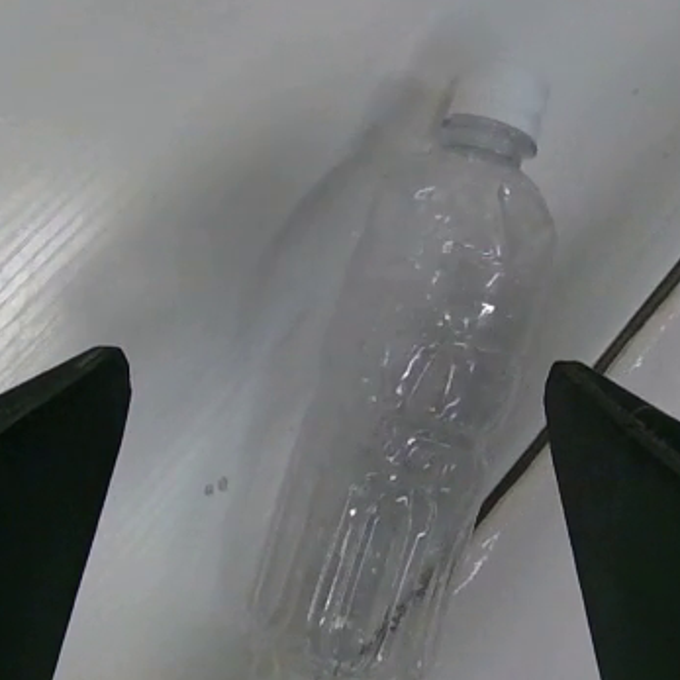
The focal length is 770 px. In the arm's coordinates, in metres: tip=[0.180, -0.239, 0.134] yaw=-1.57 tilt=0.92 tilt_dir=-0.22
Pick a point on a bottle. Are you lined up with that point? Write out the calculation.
Bottle: pixel (385, 486)
Where the gripper would land, going straight down: (251, 331)
Error right in the image: about 0.042 m
Error up in the image: about -0.050 m
Image right, in the arm's axes = (cos(yaw), sin(yaw)) = (cos(-1.57), sin(-1.57)) = (0.001, -1.000)
Image up, in the arm's axes = (-sin(yaw), cos(yaw)) = (1.000, 0.001)
Move = error right * image right + error up * image up = 0.042 * (0.001, -1.000) + (-0.050) * (1.000, 0.001) = (-0.050, -0.042) m
Goal = tip + move = (0.180, -0.239) + (-0.050, -0.042) = (0.130, -0.281) m
Distance to move = sqrt((-0.050)^2 + (-0.042)^2) = 0.065 m
Lined up (within 0.02 m)? 0.065 >= 0.02, so no
